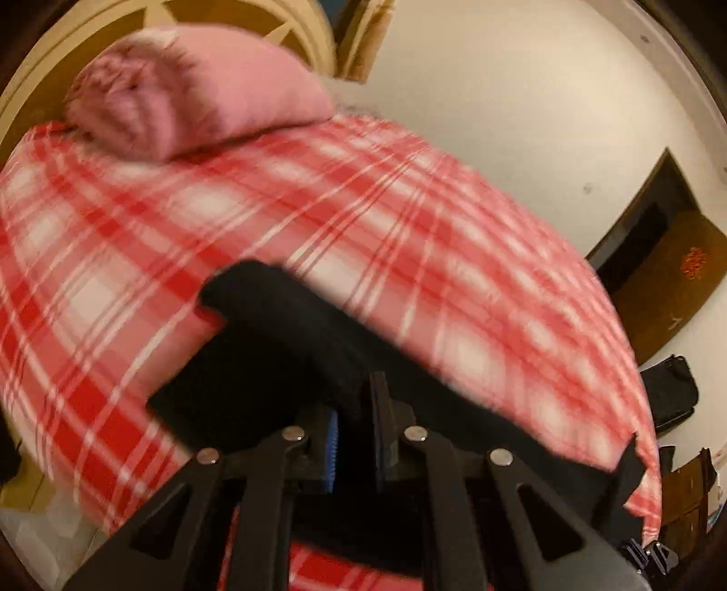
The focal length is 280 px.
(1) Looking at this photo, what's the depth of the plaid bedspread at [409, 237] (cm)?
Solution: 35.8 cm.
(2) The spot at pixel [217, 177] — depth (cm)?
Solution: 28.5 cm.
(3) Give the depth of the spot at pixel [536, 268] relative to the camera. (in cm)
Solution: 52.8 cm.
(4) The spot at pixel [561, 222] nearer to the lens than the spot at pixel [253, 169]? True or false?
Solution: False.
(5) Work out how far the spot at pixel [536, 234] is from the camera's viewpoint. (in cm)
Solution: 75.6 cm.
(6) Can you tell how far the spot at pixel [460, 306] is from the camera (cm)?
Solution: 30.6 cm.
